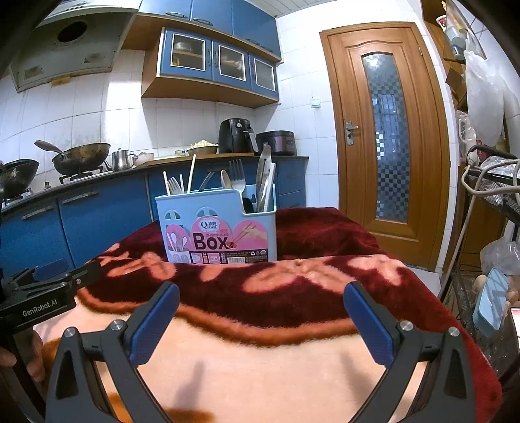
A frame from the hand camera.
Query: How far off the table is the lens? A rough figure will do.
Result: 13 cm.
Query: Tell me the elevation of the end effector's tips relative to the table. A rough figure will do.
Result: 6 cm.
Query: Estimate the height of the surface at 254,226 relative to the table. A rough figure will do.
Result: 5 cm.
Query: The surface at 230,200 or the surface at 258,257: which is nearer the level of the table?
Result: The surface at 258,257.
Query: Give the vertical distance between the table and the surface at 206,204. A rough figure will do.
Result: 9 cm.
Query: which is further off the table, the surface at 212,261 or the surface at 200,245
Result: The surface at 200,245.
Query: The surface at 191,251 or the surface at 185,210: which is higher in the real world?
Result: The surface at 185,210.
